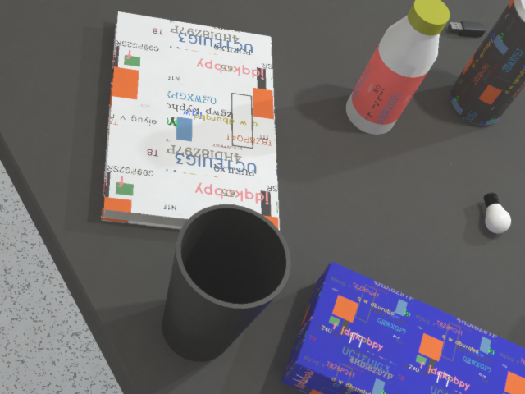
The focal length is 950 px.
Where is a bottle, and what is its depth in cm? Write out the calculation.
Position in the image: (397, 67)
Opposite edges: (375, 51), (423, 78)
Apparent span = √((423 − 375)² + (78 − 51)²) = 55 px
Actual span ≈ 4.5 cm
Depth = focal length × actual span ÷ apparent span = 950 × 4.5 ÷ 55 = 77.7 cm
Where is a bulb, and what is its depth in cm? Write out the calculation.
Position in the image: (495, 214)
Opposite edges: (496, 192), (498, 233)
Apparent span = √((498 − 496)² + (233 − 192)²) = 41 px
Actual span ≈ 3.7 cm
Depth = focal length × actual span ÷ apparent span = 950 × 3.7 ÷ 41 = 85.7 cm
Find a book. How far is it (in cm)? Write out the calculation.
Position in the image: (189, 123)
Opposite edges: (109, 117), (274, 129)
Apparent span = √((274 − 109)² + (129 − 117)²) = 165 px
Actual span ≈ 13.6 cm
Depth = focal length × actual span ÷ apparent span = 950 × 13.6 ÷ 165 = 78.3 cm
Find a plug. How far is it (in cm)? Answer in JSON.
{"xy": [467, 29], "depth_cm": 92.4}
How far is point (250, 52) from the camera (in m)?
0.825
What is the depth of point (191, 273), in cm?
66.9
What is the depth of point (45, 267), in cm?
140.1
